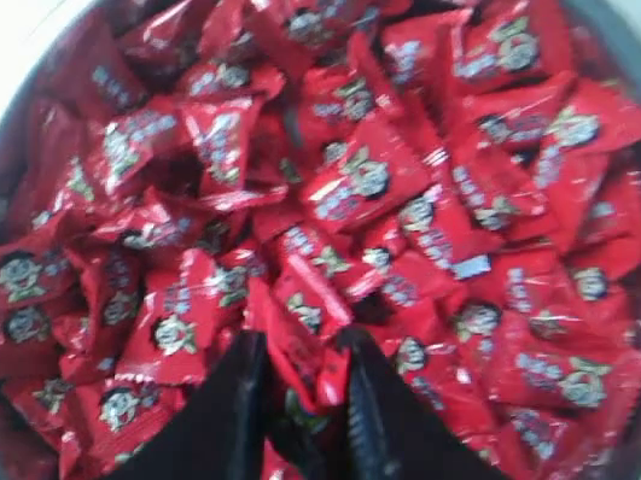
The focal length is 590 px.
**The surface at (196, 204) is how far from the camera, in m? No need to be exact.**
0.19 m.

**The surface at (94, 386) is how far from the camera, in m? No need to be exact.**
0.20 m.

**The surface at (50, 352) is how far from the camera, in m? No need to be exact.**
0.20 m.

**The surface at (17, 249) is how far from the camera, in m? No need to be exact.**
0.19 m.

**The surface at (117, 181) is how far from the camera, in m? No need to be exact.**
0.19 m.

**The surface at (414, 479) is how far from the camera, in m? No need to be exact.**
0.07 m.

